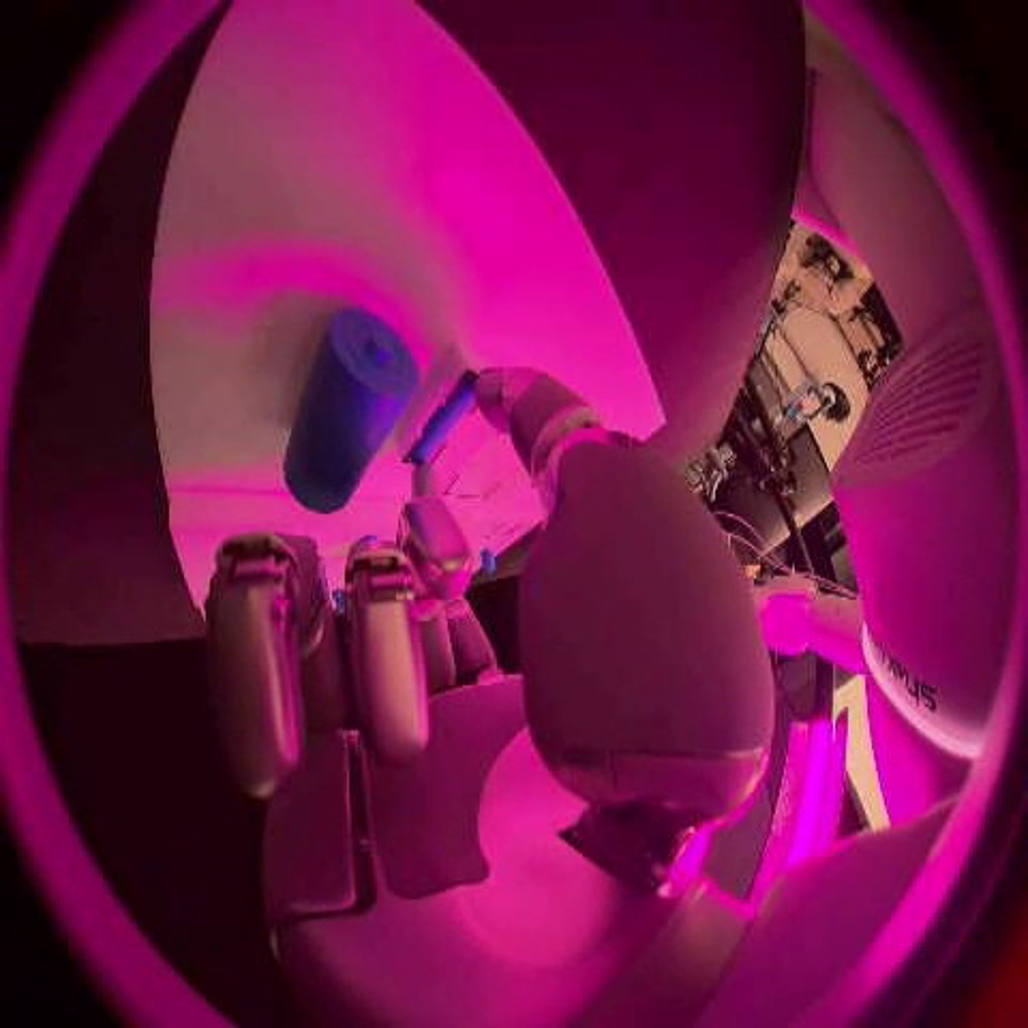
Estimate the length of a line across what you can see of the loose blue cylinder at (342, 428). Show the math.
True span ≈ 6.3 cm
Opposite edges: (311, 508), (385, 323)
Apparent span = √((385 − 311)² + (508 − 323)²) = 199 px
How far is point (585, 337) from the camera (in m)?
0.145
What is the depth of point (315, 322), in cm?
7.8
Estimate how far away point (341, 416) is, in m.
0.079
